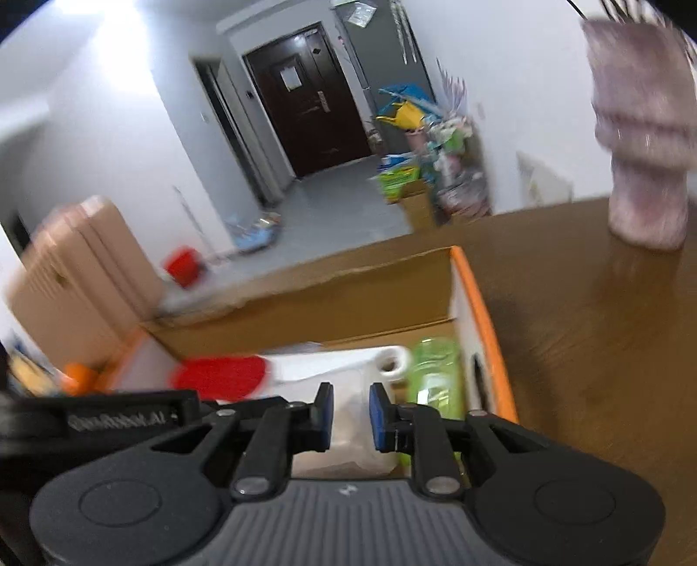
Is it more than 0.5 meters from the camera to the surface at (573, 307)? True or false?

false

Is it more than 1.1 meters from the camera to the surface at (200, 168)? True or false?

true

Is it more than 2 meters from the camera to the surface at (248, 270)? True or false?

true

Is it more than 3 meters from the camera to the surface at (455, 219)? True or false?

false

Is it more than 0.2 meters from the camera to the surface at (117, 337)? True or false?

true

Is it more than 1 meter from the camera to the surface at (422, 164)? True or false?

true

Estimate the camera's range to the surface at (610, 357). Measure in m.

0.17

